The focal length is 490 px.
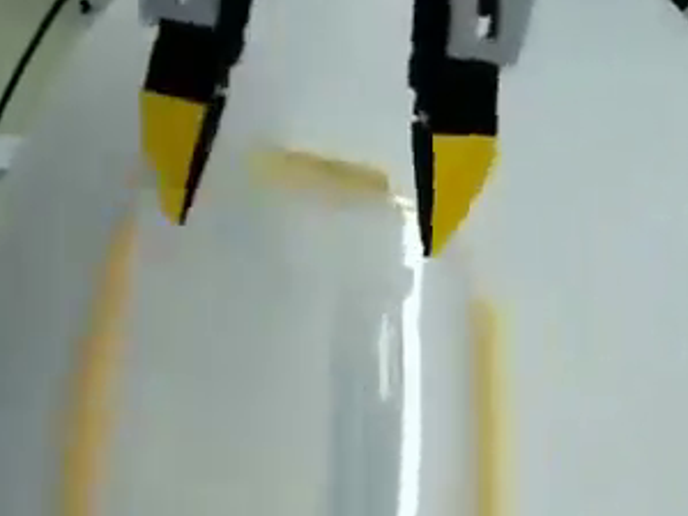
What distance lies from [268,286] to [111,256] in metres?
0.087

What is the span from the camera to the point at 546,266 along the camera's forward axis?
31.1 cm

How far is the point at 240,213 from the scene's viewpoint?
0.272 metres

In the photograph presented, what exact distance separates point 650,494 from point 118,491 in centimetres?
31.7

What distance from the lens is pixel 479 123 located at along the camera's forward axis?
0.470 ft

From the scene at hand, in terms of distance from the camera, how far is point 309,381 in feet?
0.754

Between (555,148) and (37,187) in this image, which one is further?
(555,148)

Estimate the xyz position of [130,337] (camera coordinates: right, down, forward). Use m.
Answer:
(-0.105, 0.036, 0.220)

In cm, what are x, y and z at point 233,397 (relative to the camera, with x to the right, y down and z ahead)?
(-5.2, 6.5, 21.7)

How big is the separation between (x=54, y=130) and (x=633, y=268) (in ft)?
1.427

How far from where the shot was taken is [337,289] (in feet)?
0.854

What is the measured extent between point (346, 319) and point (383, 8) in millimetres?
346

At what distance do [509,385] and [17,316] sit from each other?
10.69 inches

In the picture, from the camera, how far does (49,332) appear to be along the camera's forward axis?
0.693 feet

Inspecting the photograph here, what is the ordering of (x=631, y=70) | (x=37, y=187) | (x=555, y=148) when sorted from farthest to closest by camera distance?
(x=631, y=70) > (x=555, y=148) > (x=37, y=187)

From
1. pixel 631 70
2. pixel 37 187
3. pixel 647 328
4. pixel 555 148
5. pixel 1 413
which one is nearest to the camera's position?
pixel 1 413

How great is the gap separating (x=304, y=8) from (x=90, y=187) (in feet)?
0.881

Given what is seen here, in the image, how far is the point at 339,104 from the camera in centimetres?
34.1

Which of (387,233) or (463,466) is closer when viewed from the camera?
(463,466)

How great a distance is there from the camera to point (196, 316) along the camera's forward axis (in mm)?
234

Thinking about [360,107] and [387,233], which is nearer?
[387,233]

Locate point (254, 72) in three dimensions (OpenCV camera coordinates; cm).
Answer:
(-6.1, -14.2, 34.3)

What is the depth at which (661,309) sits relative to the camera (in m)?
0.329
